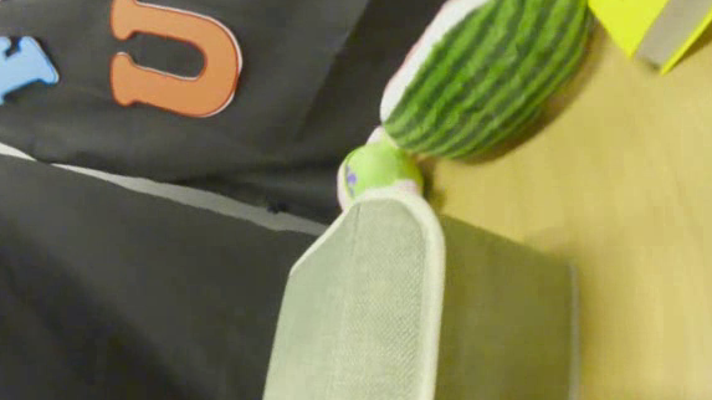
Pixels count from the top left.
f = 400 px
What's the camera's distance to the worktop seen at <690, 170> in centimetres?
~19.9 cm

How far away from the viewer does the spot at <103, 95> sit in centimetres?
~75.4 cm

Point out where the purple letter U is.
The U is orange, at the upper left.

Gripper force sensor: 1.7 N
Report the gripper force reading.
The gripper force reading is 1.7 N.

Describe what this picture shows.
A pale green fabric box sits on a light wooden surface near a small green round object and a striped watermelon-like item, with colourful letters on a black backing.

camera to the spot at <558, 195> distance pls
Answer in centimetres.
~31.9 cm

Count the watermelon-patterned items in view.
Just one.

